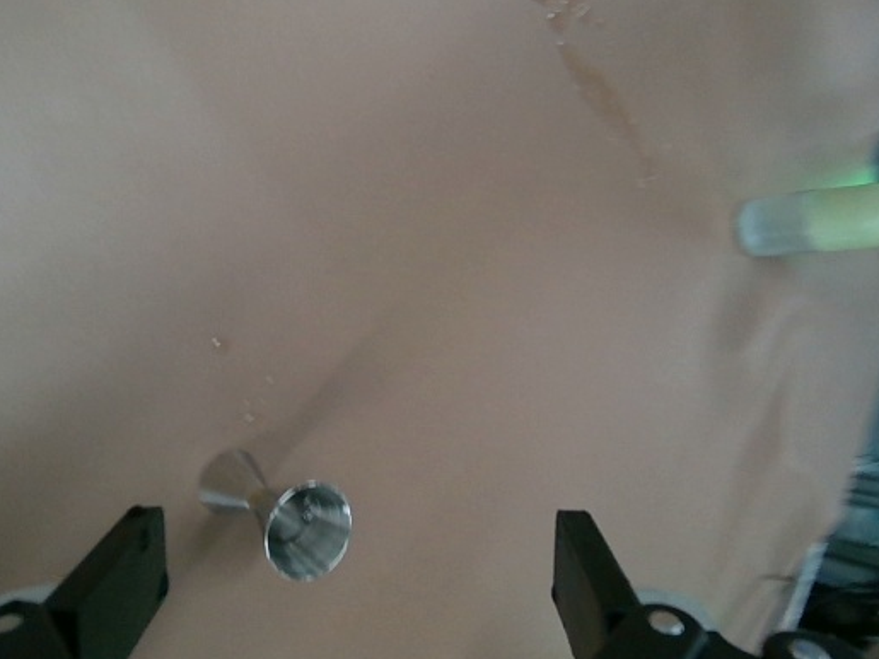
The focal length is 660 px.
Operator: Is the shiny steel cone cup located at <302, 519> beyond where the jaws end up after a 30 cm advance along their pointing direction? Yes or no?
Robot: No
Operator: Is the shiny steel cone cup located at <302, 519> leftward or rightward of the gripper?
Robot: Left, no doubt.
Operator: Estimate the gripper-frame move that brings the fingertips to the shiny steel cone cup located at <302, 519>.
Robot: You'd move 4.3 cm left, 8.4 cm down and 17.4 cm forward.
